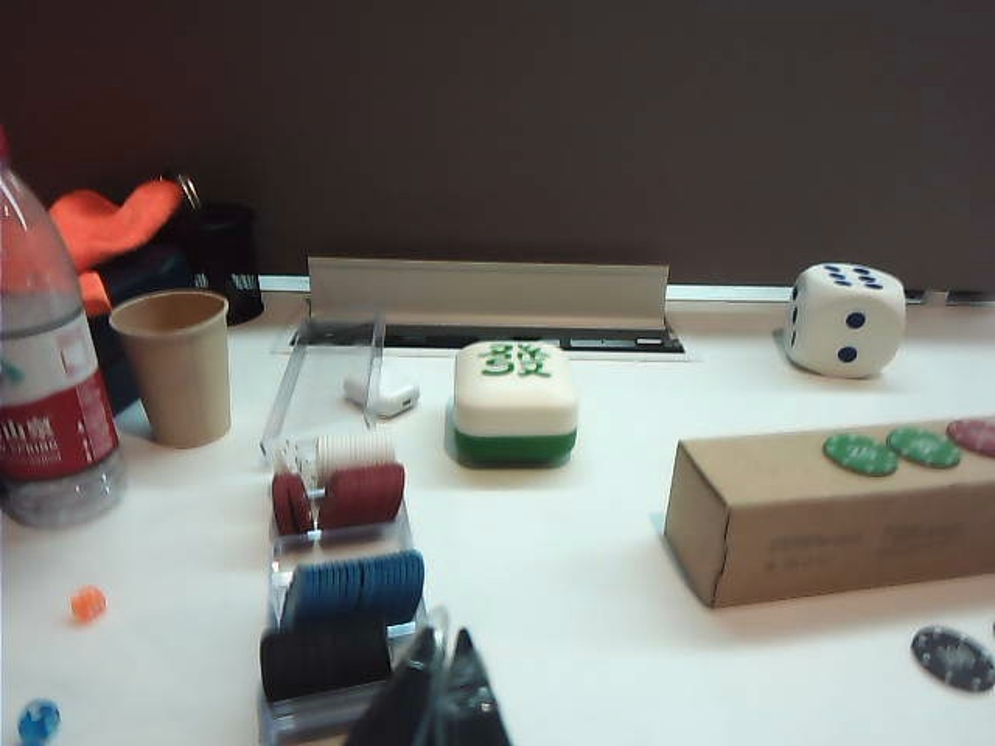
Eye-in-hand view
> What is the forward (approach-axis) distance from the jaw tips to the red chip at pixel column 291, row 505? No need to be exact.
around 0.25 m
> is the red chip at pixel column 291, row 505 more right than the gripper fingers
no
> How far forward, along the gripper's axis, is the rectangular box at pixel column 771, row 521 from the tips of the jaws? No need to be exact.
around 0.22 m
> From fingertips to the black chip at pixel column 949, row 653, what's the distance? No need to be exact.
around 0.37 m
> what's the side-to-side gap from the fingers to the rectangular box at pixel column 771, row 521
No need to be exact.
right by 0.14 m
